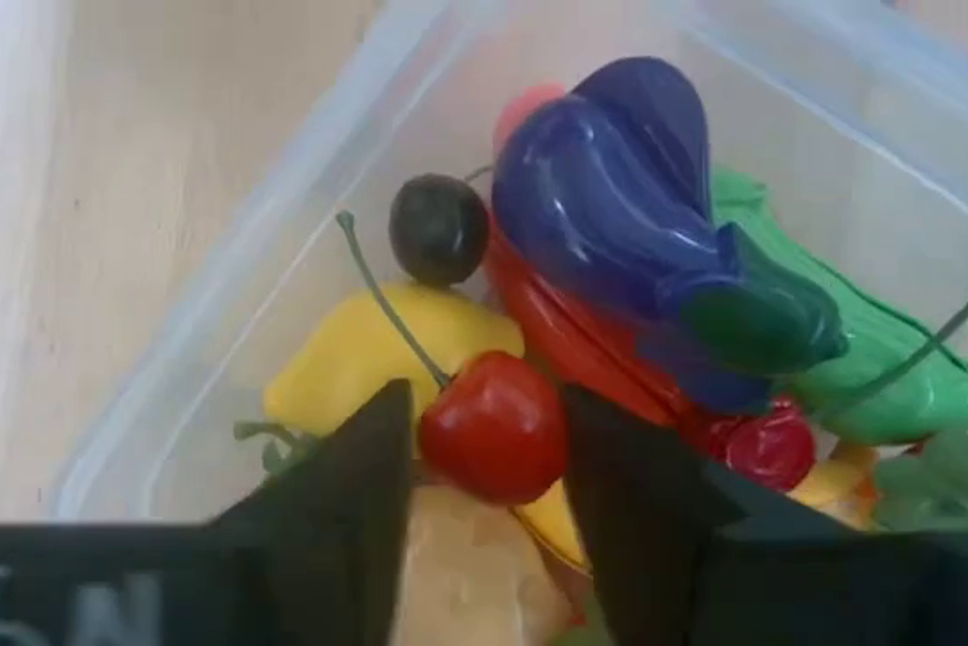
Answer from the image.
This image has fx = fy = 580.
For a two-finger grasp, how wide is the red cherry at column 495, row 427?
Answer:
2.3 cm.
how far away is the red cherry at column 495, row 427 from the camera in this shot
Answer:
9.1 cm.
